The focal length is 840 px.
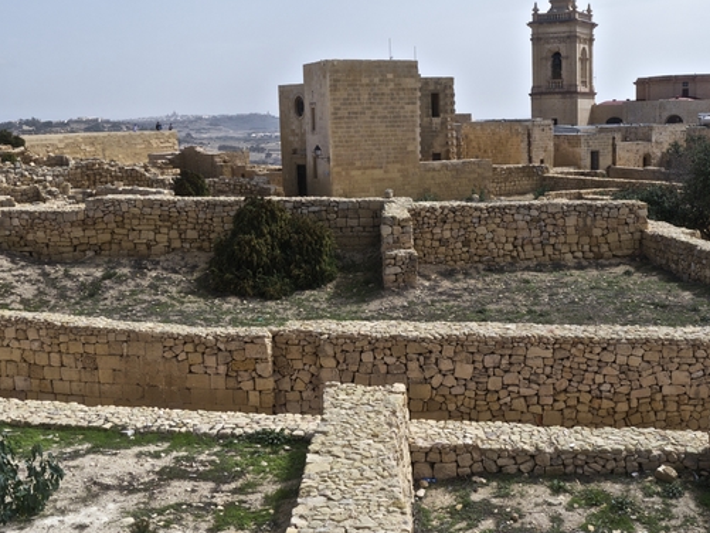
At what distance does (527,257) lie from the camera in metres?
13.5

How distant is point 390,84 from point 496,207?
31.5ft

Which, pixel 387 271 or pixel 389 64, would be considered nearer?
pixel 387 271

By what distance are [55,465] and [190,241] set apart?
849 centimetres

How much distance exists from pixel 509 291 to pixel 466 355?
3374mm

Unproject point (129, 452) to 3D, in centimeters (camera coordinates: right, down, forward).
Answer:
(-178, 148, 689)

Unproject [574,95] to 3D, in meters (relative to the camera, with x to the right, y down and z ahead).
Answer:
(14.66, -11.41, 55.05)

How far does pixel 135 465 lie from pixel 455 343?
11.6 ft

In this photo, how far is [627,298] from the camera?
11.2 m

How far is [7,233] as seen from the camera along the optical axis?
14.3 meters

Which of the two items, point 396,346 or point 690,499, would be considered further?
point 396,346

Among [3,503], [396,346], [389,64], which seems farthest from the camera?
[389,64]

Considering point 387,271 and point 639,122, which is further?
point 639,122

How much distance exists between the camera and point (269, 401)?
9.32m

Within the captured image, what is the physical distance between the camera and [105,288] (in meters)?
13.0

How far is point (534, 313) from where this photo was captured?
35.2ft

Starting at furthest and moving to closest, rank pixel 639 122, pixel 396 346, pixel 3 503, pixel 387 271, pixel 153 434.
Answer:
pixel 639 122, pixel 387 271, pixel 396 346, pixel 153 434, pixel 3 503

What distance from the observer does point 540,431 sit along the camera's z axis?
7240 millimetres

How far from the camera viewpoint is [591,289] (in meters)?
11.7

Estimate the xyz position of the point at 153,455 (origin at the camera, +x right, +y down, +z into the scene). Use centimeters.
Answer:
(-158, 149, 684)

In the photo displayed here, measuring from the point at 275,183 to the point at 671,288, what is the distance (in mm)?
17223

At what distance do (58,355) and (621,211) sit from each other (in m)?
8.65

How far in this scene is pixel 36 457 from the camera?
652cm
